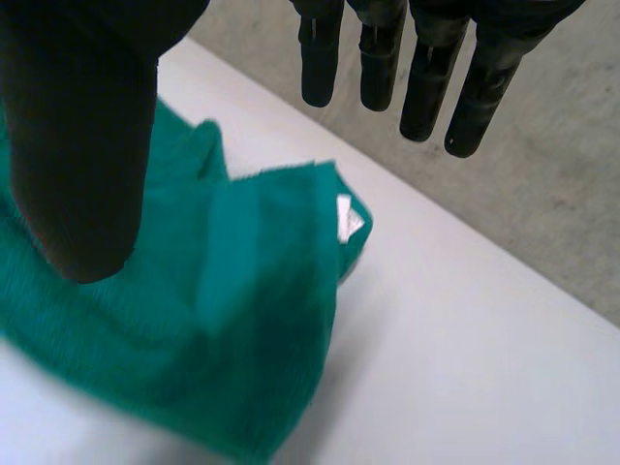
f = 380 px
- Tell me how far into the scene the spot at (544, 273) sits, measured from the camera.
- approx. 23.6 inches
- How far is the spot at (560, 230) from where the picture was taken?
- approx. 22.5 inches
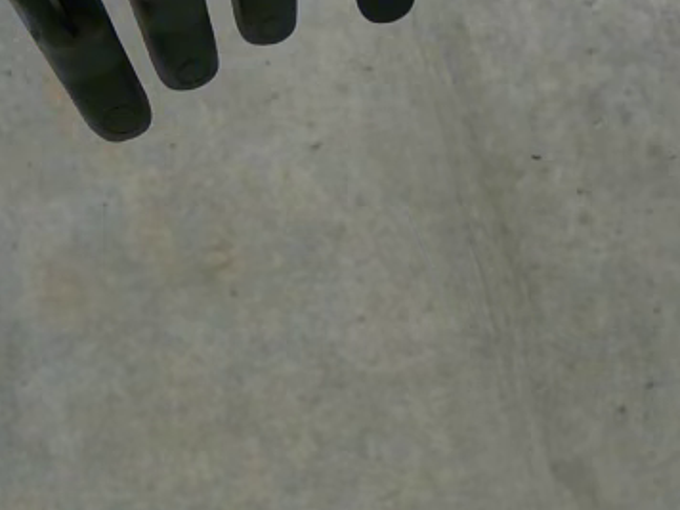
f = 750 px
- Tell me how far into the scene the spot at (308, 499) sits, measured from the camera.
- approx. 28.2 inches
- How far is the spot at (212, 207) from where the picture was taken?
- approx. 28.4 inches
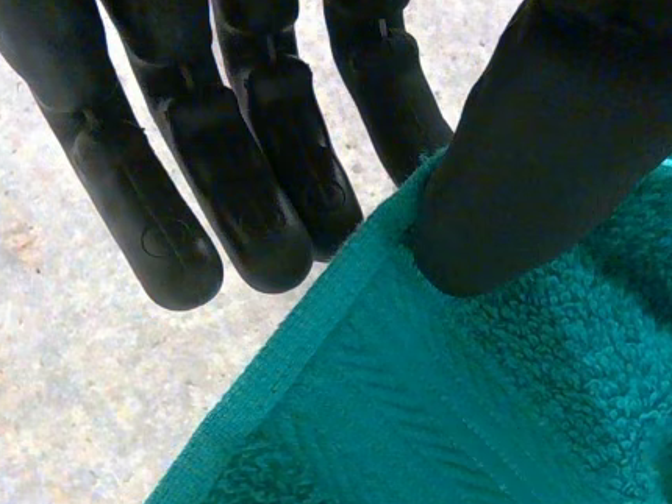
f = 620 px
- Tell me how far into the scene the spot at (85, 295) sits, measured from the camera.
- approx. 24.4 inches
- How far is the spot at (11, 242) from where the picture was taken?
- approx. 24.3 inches
